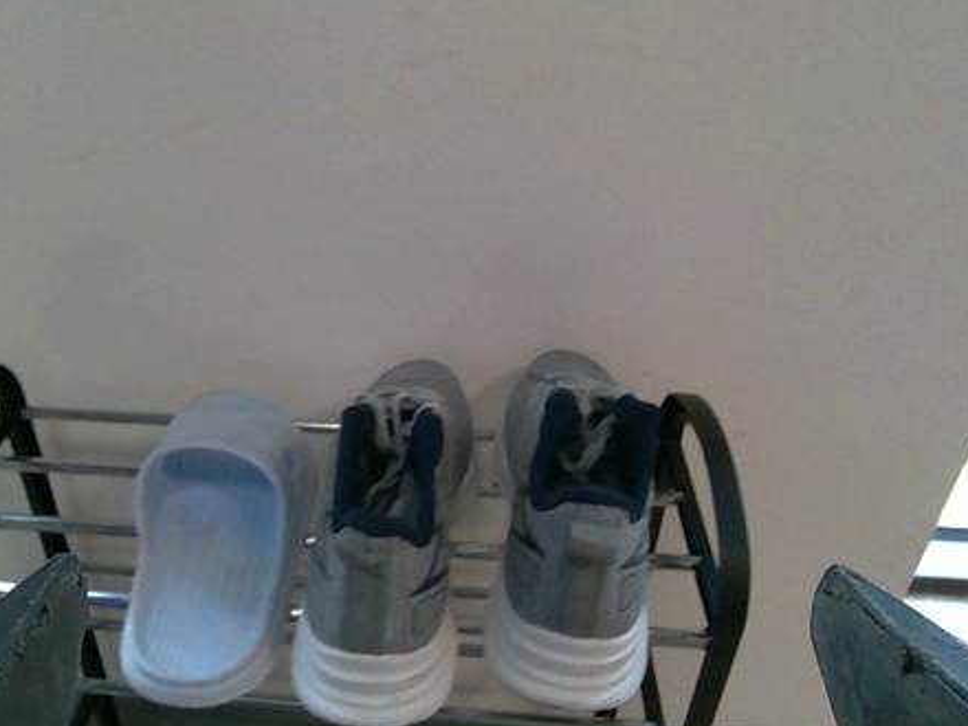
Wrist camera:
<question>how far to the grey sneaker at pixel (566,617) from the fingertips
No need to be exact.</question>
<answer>I'd put it at 14 in.</answer>
